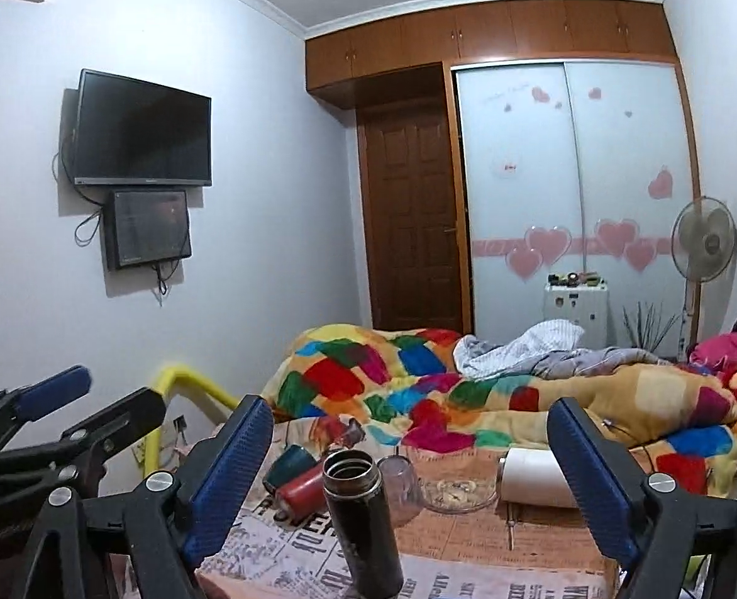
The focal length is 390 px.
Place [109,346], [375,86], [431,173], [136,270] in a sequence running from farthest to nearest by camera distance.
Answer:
1. [431,173]
2. [375,86]
3. [136,270]
4. [109,346]

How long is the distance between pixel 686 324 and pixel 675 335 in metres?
0.191

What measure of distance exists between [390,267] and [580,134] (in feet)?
6.008

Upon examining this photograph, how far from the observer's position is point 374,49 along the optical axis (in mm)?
2265

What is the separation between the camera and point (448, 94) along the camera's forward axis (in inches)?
84.60

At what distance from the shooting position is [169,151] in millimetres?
1397

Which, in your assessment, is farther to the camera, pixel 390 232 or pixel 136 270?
pixel 390 232

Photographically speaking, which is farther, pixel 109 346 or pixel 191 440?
pixel 191 440

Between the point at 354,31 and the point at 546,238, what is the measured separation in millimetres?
1948

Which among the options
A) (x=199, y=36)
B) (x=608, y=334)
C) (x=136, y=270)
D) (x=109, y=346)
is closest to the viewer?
(x=109, y=346)

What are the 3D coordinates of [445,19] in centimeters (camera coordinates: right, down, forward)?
(45.7, -183.6, 203.4)

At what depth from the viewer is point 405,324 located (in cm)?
325.2

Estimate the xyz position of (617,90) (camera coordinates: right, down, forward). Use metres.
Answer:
(1.474, -1.279, 1.745)

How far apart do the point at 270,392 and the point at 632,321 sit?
2.063 meters

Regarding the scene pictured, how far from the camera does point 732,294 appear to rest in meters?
1.347

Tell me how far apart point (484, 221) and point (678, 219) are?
117.4cm

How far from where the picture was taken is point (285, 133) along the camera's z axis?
2.335 m

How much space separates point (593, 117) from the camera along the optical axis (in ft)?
6.091

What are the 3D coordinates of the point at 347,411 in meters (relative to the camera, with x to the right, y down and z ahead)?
(-0.057, 0.286, 0.973)

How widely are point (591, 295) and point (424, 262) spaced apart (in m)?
1.514

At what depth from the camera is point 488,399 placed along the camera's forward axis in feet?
3.235

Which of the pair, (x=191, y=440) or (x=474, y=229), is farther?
(x=474, y=229)

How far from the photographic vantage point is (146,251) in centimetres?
133.0
